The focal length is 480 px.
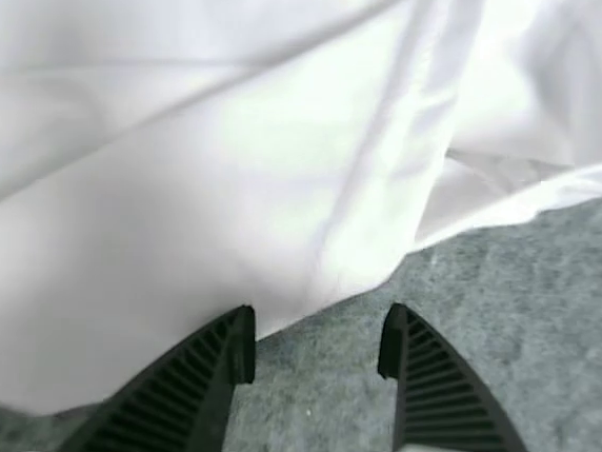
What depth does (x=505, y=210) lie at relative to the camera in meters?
0.148

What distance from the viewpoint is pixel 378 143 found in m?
0.156

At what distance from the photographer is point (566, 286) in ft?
0.480

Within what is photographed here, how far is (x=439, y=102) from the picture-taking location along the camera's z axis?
0.153 metres

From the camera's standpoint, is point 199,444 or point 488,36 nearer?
point 199,444

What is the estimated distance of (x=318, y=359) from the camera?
15.0 cm

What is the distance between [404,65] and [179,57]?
0.253 ft

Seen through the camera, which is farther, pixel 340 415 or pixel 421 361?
pixel 340 415

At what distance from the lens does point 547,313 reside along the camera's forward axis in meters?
0.146

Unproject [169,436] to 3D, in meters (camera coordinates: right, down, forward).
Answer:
(-0.023, 0.036, 0.083)

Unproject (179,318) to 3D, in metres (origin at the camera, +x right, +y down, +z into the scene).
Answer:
(-0.036, 0.027, 0.140)

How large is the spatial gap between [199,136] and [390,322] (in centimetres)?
8.2

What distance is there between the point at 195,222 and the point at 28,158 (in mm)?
56

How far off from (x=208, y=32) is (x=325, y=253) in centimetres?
8.7

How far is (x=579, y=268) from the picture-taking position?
0.147m

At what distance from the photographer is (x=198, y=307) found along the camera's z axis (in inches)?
5.61

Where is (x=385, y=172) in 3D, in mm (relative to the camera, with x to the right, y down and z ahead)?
(27, -17, 152)

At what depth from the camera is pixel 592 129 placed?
15.0cm

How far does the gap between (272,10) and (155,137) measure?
60 mm

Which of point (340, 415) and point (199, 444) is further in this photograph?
point (340, 415)
